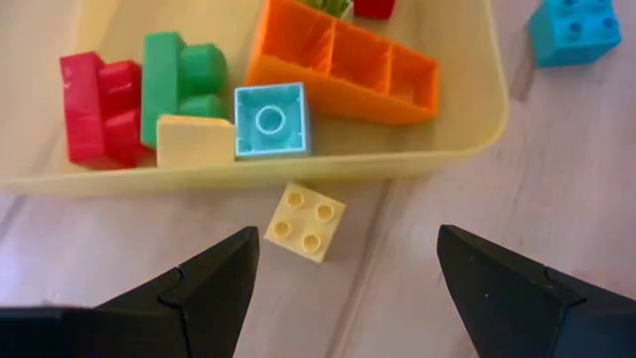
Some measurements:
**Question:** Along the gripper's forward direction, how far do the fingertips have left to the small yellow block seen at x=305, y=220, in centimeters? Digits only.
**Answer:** 4.8

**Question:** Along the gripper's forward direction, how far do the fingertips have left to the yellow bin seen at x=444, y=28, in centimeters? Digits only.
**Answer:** 11.8

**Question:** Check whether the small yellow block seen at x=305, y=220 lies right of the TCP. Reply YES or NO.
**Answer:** NO

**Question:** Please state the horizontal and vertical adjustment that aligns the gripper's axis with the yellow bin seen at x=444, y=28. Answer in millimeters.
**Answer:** 65 to the right; 77 up

